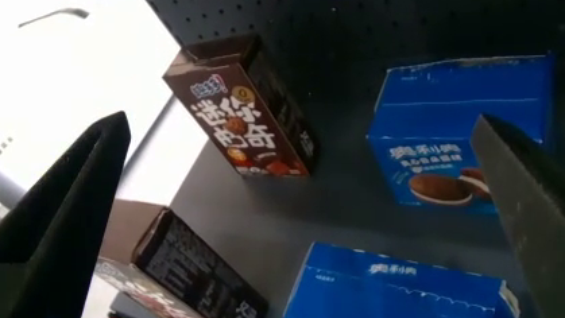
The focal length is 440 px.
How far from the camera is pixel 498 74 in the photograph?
11.68 inches

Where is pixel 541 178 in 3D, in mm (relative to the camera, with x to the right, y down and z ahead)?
(59, 4, 102)

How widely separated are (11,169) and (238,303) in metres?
1.541

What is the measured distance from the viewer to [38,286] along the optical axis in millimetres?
79

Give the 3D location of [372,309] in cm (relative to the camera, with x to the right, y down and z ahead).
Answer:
(4.7, 7.9, 23.3)

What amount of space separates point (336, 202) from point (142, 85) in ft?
5.626

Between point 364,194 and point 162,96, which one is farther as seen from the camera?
point 162,96

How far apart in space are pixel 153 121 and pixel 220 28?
5.250 feet

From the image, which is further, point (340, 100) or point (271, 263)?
point (340, 100)

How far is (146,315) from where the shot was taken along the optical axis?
411 millimetres

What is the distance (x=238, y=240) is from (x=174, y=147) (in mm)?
1466

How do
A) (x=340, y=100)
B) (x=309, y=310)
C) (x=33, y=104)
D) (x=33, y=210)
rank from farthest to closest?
(x=33, y=104), (x=340, y=100), (x=309, y=310), (x=33, y=210)

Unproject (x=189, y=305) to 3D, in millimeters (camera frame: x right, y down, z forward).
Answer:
(-62, 97, 289)

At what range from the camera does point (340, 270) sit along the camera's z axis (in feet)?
0.843

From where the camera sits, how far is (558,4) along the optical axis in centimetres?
32.9

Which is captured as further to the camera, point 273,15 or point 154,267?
point 273,15

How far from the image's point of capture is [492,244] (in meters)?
0.323

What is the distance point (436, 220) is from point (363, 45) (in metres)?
0.178

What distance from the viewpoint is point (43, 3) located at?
213.4 cm

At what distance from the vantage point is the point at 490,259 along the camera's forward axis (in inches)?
12.51

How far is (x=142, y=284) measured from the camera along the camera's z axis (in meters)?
0.283

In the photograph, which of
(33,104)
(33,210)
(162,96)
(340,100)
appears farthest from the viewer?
(162,96)

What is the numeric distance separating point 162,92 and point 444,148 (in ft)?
6.097
